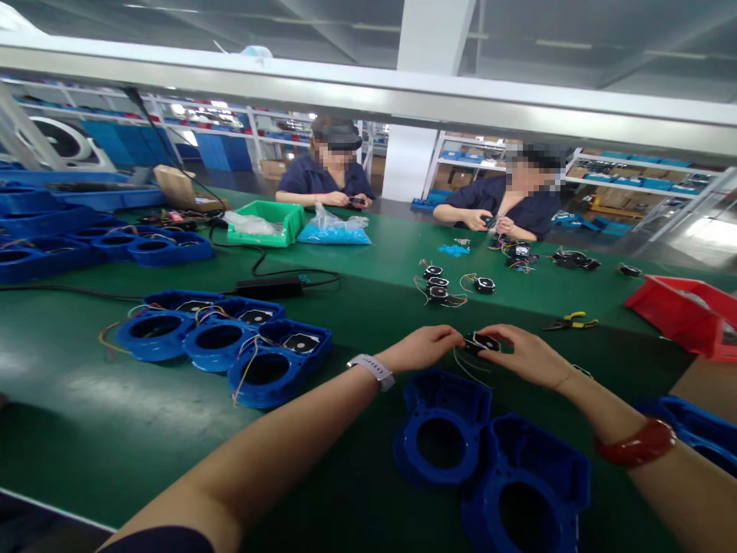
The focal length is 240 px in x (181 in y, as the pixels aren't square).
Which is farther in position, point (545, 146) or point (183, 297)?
point (545, 146)

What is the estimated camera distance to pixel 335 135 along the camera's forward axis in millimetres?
979

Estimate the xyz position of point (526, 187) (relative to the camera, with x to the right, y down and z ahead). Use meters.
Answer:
(0.665, -0.499, 0.935)

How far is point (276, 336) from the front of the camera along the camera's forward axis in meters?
0.39

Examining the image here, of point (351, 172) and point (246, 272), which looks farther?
point (351, 172)

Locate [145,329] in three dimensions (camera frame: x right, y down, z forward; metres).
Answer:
(-0.370, 0.119, 0.454)

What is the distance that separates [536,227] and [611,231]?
478.9cm

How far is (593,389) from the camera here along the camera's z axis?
0.736 ft

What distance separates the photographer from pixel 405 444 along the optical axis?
24.7 centimetres

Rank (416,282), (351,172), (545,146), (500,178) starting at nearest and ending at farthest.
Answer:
1. (416,282)
2. (545,146)
3. (500,178)
4. (351,172)

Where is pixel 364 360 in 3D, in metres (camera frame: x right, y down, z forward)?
(-0.004, 0.133, 0.284)

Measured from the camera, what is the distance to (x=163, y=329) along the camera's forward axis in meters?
0.46

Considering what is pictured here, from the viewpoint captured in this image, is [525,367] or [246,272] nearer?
[525,367]

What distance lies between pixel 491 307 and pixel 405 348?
35.9 cm

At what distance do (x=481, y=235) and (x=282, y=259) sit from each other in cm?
85.9

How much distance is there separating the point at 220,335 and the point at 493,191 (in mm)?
1099

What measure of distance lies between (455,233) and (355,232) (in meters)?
0.52

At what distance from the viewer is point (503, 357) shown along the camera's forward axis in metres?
0.30

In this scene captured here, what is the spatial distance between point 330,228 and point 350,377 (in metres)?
0.65

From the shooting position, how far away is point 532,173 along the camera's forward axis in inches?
37.96

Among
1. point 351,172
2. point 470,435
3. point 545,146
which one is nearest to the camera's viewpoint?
point 470,435

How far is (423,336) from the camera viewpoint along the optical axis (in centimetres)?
30.6

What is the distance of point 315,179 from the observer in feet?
3.78
